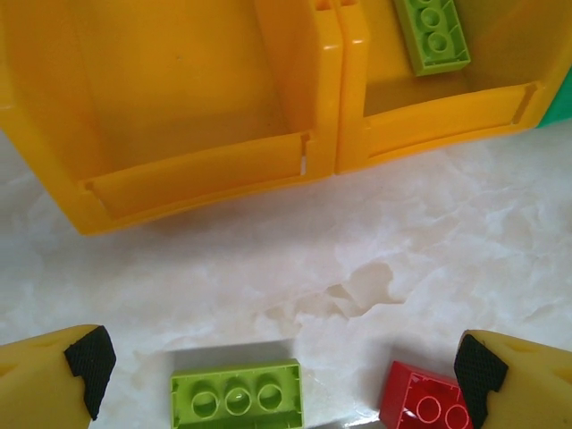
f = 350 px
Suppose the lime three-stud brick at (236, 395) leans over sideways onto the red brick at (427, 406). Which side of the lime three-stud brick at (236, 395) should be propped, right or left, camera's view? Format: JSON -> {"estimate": "right"}
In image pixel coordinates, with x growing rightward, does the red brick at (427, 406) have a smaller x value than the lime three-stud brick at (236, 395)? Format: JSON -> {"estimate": "no"}
